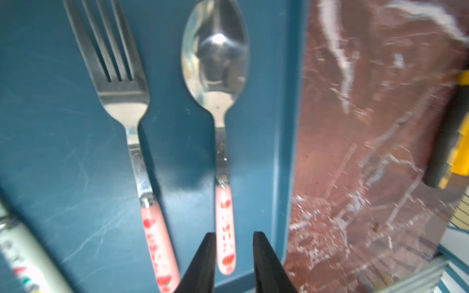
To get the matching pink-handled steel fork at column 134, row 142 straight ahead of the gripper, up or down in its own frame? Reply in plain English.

You'd move up.

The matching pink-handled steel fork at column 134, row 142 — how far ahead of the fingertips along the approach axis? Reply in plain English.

About 2.1 centimeters.

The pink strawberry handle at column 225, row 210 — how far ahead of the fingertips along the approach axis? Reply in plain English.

About 2.3 centimeters.

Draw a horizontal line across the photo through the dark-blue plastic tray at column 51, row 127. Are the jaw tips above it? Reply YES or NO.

NO.

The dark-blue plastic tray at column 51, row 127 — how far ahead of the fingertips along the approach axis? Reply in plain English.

About 1.5 centimeters.

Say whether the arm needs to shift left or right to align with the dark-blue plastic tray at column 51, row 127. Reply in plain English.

Left for the dark-blue plastic tray at column 51, row 127.

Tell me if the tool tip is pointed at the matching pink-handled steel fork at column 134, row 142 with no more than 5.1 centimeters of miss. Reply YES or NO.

NO

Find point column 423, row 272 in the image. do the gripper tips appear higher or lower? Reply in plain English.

In the image, the gripper tips appear higher than point column 423, row 272.

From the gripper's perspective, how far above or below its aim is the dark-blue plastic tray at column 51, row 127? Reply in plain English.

5.9 centimeters up in the tool frame.

